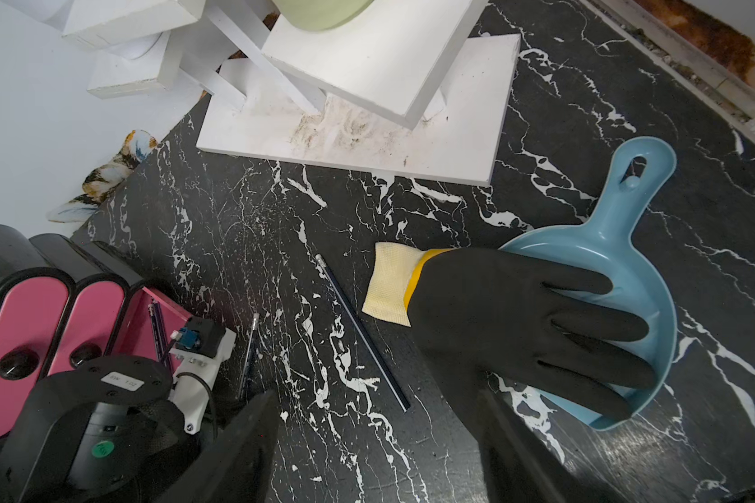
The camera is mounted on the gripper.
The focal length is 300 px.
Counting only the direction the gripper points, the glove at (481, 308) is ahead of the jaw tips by 149 mm.
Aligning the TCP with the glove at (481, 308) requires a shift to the right.
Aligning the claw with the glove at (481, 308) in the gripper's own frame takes 89 mm right and 83 mm down.
